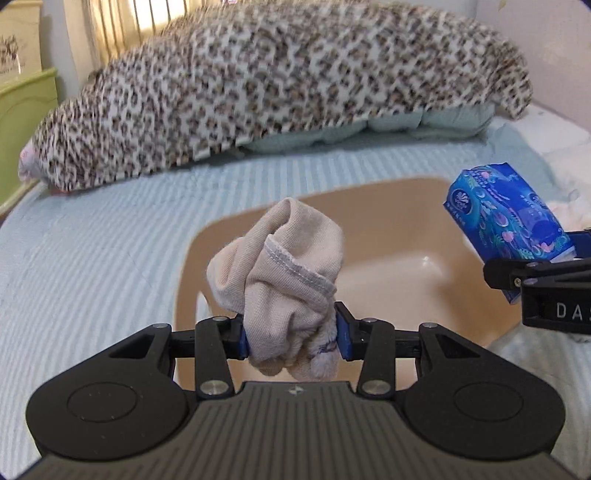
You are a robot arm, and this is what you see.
As for pixel (455,46) and pixel (107,190), the farther away is pixel (107,190).
The depth of pixel (406,230) is 13 inches.
The distance between the lens and pixel (280,176) is 21 inches.
From the viewpoint of this photo, pixel (373,58) is 18 inches away.
The segment joining pixel (455,46) and pixel (142,215) has a length of 31 inches.
The estimated distance from pixel (295,34) to pixel (406,230) is 18 inches.
